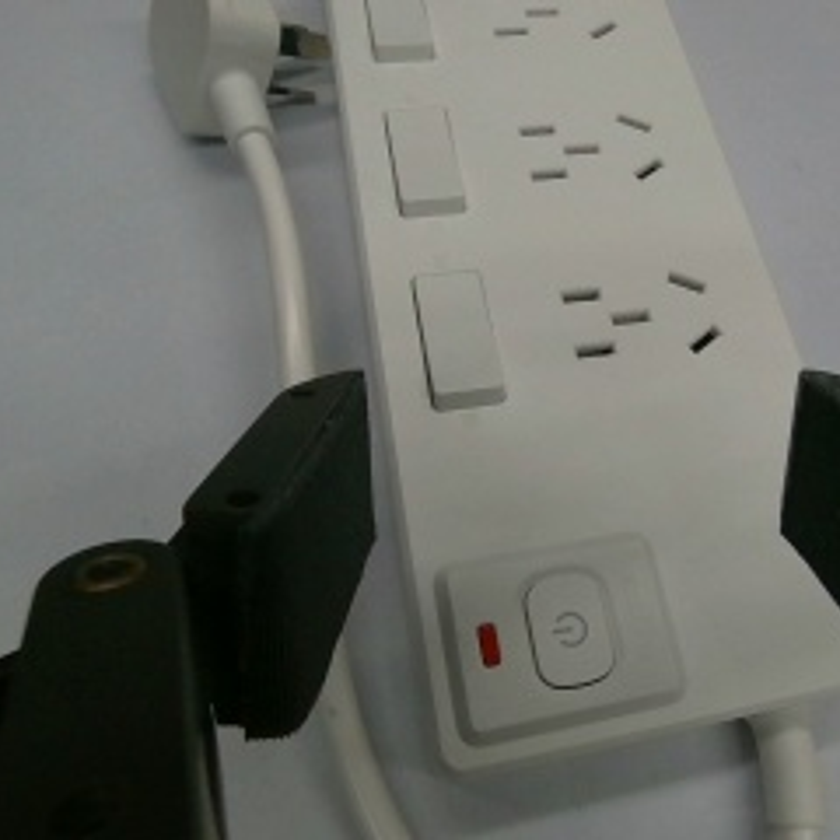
| Euclidean the white power strip at (586, 376)–the plug at (211, 68) (inches) | 4 |
| the white power strip at (586, 376) compared to the power button at (572, 631), nearer | power button |
